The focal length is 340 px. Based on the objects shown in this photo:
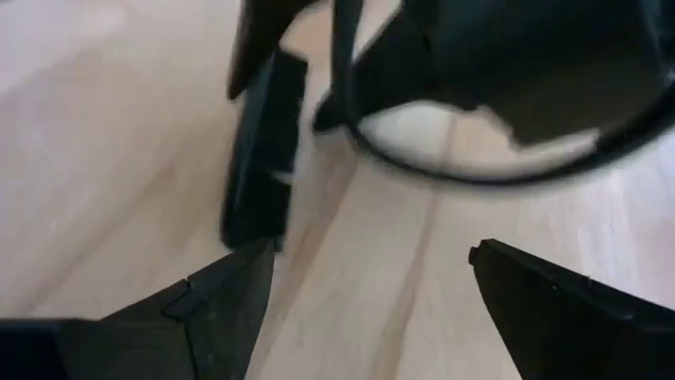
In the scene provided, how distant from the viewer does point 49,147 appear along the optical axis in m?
0.120

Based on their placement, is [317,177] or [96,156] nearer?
[96,156]

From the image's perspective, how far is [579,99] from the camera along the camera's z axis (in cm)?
7.8

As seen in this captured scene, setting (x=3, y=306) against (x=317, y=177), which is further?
(x=317, y=177)

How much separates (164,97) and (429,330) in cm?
14.8

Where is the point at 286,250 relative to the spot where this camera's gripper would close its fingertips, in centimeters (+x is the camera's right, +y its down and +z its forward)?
(-3.1, 0.4, 2.2)

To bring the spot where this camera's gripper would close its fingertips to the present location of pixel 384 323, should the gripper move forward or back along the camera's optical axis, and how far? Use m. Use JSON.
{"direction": "forward", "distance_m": 0.021}

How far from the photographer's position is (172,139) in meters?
0.138

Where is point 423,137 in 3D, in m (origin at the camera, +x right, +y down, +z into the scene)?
(0.047, -0.030, 0.192)

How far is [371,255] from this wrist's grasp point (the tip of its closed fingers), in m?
0.035

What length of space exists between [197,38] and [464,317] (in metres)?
0.182

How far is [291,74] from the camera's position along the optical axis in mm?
181

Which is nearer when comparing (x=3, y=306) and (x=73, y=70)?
(x=3, y=306)

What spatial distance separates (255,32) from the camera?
0.396 ft

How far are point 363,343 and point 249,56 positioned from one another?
116 millimetres

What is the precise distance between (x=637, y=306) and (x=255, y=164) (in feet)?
0.420

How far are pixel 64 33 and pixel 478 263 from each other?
18.9 centimetres

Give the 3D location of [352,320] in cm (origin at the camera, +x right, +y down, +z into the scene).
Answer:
(0.5, 4.8, 12.7)

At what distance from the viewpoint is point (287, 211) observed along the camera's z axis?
0.140 meters

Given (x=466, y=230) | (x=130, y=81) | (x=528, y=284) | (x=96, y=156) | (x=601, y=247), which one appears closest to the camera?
(x=528, y=284)

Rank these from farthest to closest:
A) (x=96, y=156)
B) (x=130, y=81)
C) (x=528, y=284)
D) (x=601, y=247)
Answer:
(x=601, y=247) → (x=130, y=81) → (x=96, y=156) → (x=528, y=284)

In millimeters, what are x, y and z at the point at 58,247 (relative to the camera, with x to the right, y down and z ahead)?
(-89, 18, 106)

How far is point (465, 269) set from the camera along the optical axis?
0.156 meters

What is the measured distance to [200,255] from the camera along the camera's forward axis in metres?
0.119

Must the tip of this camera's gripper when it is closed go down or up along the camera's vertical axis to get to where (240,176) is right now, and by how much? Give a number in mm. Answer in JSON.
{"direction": "up", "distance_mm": 25}

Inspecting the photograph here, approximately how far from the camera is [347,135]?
0.564ft

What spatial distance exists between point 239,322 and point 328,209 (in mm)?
74
